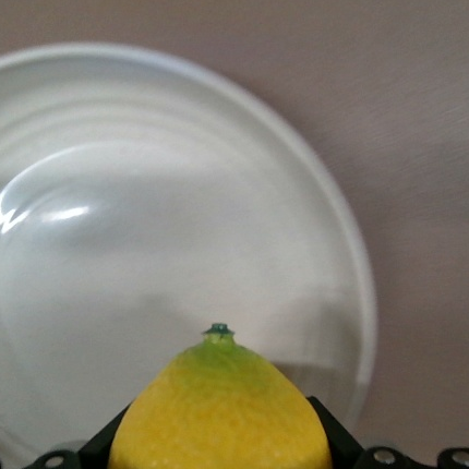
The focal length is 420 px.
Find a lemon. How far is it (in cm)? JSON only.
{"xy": [220, 435], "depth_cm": 9.5}
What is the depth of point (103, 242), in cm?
16.2
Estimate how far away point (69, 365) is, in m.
0.171
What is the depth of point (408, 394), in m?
0.174
